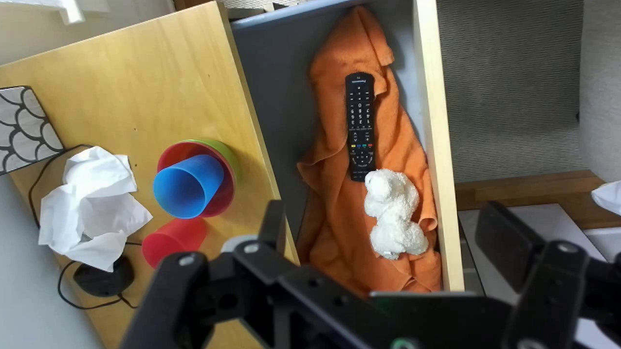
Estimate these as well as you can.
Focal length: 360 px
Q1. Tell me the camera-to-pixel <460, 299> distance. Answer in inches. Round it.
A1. 4

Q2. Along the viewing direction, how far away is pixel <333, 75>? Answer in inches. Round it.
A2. 26

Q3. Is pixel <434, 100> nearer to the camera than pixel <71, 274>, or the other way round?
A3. pixel <434, 100>

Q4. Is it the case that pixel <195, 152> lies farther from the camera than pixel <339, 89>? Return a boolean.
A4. False

